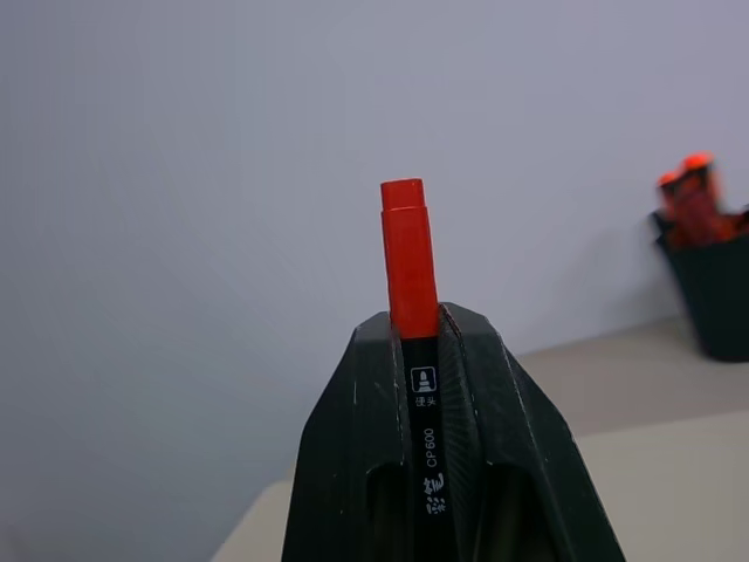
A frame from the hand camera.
In the real world, the longest dimension of the red-capped marker at (407, 252) is about 3 cm.
